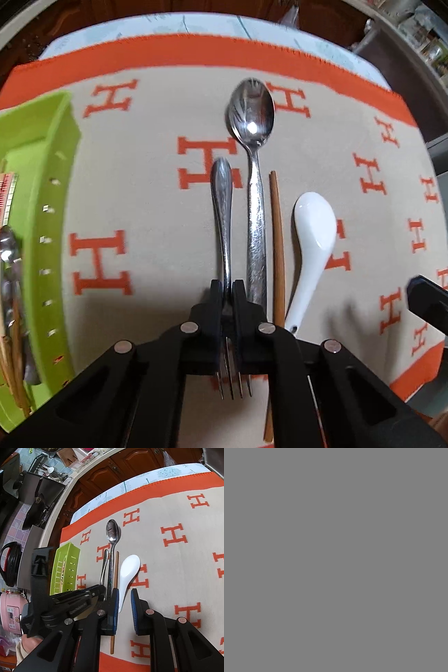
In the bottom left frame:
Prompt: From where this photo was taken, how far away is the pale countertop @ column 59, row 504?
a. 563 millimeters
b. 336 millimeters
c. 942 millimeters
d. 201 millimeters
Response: a

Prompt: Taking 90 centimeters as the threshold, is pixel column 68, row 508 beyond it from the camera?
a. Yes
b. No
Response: b

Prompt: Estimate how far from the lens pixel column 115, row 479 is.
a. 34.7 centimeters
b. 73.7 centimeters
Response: b

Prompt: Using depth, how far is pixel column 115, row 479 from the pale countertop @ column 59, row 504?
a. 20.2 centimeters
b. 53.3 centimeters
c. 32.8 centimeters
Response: b

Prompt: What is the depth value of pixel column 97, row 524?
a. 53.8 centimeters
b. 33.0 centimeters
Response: b

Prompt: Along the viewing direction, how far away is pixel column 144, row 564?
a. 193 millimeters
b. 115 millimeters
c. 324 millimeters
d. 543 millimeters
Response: a

